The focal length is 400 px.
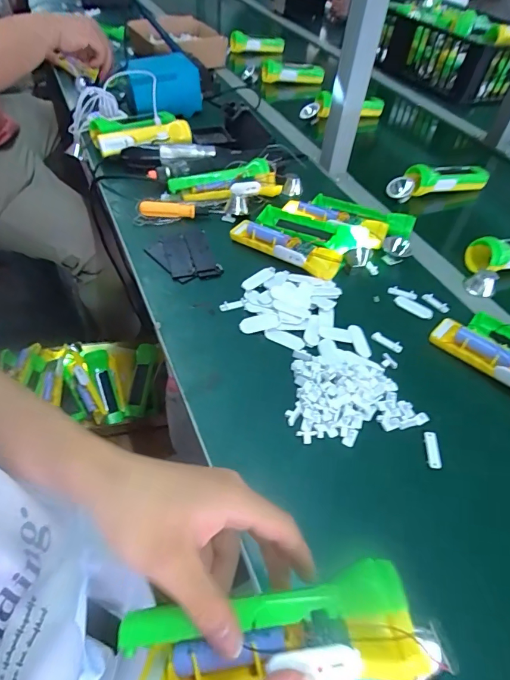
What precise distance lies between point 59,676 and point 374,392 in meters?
0.355

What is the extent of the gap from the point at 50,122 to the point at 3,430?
4.290 ft

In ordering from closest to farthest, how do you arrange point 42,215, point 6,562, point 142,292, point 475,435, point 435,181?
point 6,562 → point 475,435 → point 142,292 → point 435,181 → point 42,215

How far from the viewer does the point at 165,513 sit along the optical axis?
22.6 cm

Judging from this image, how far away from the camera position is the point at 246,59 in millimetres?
1310

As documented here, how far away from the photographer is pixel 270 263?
566 mm

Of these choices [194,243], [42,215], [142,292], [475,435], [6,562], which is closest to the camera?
[6,562]

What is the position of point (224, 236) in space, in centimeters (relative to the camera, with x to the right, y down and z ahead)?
(-4.6, -15.8, 60.7)

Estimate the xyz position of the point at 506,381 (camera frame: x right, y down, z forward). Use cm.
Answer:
(28.1, 4.6, 44.6)

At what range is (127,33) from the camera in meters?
1.139

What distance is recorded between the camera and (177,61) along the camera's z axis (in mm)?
888

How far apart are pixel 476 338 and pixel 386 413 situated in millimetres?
153

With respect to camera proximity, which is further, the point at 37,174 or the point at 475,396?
the point at 37,174

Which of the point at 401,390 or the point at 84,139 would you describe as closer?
the point at 401,390

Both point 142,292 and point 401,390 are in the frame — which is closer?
point 401,390

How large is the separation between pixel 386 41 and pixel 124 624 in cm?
187.8

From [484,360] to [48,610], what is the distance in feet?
1.571

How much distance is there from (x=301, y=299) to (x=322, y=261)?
8.2cm

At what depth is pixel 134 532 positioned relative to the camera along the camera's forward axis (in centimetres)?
22.0

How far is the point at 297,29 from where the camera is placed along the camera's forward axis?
1685 mm

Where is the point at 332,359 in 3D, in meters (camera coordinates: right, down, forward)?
(0.087, 0.023, 0.452)

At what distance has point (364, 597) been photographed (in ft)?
0.733

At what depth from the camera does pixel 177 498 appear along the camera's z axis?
0.759ft
